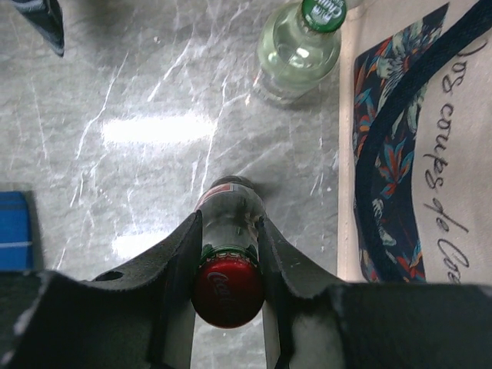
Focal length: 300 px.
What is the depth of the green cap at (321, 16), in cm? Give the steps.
Physical size ≈ 2.4 cm
Edges: (304, 16), (345, 16)
Apparent size = 345 - 304 = 41 px
Depth = focal length × physical size / apparent size = 300 × 2.4 / 41 = 17.6 cm
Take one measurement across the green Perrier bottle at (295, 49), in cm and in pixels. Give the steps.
Physical size ≈ 6.1 cm
Edges: (259, 43), (338, 56)
Apparent size = √((338 - 259)² + (56 - 43)²) = 80 px
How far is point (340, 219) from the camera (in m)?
0.360
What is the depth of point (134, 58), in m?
0.329
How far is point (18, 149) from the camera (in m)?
0.332
